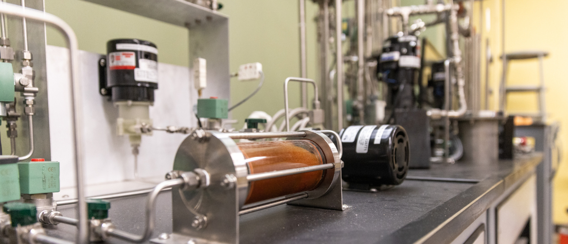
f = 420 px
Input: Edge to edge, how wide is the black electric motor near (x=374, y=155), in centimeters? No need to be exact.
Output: 13
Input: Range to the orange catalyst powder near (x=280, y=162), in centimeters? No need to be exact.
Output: 63
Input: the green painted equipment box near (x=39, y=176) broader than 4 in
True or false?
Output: False
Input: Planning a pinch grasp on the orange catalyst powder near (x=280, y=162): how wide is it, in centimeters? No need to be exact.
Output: 8
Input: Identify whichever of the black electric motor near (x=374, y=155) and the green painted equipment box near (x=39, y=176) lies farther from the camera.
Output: black electric motor
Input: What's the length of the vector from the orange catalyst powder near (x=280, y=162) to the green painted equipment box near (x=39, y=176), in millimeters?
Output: 379
